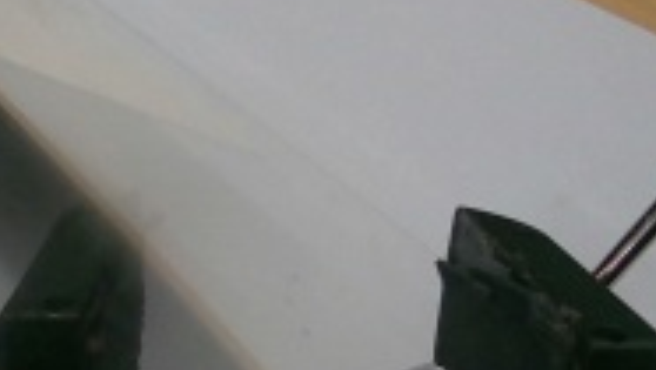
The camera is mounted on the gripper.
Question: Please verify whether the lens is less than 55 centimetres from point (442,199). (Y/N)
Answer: Y

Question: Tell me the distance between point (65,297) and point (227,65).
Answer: Somewhere around 22.3 centimetres.

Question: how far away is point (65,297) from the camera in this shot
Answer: 7.3 centimetres or so.

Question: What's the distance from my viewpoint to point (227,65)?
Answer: That's 28.9 centimetres.

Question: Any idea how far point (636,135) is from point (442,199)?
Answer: About 8.7 centimetres.

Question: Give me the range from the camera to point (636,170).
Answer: 27.6 centimetres, roughly.

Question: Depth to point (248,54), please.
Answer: Point (248,54) sits about 29.6 centimetres away.

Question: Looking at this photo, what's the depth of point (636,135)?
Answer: Looks like 29.2 centimetres.

